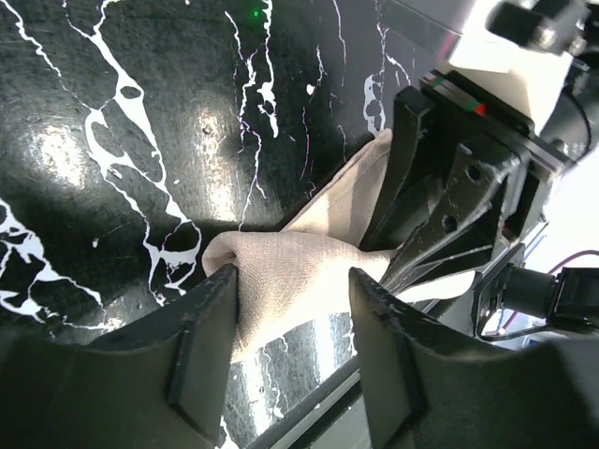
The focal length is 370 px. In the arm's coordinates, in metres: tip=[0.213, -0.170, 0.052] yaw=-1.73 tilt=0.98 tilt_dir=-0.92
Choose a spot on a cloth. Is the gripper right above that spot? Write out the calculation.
Cloth: pixel (294, 268)
Where the gripper would land: (258, 262)
Gap right in the picture ≈ 0.017 m
Gap up in the picture ≈ -0.005 m
Picture right, in the arm's axes = (cos(yaw), sin(yaw)) = (cos(-1.73), sin(-1.73)) = (-0.159, -0.987)
Picture up, in the arm's axes = (-sin(yaw), cos(yaw)) = (0.987, -0.159)
Move = gap right × picture right + gap up × picture up = 0.017 × (-0.159, -0.987) + (-0.005) × (0.987, -0.159) = (-0.008, -0.016) m
Goal = tip + move = (0.213, -0.170) + (-0.008, -0.016) = (0.205, -0.186) m
Distance to move = √((-0.008)² + (-0.016)²) = 0.018 m
Lined up (within 0.02 m)? 0.018 < 0.02, so yes
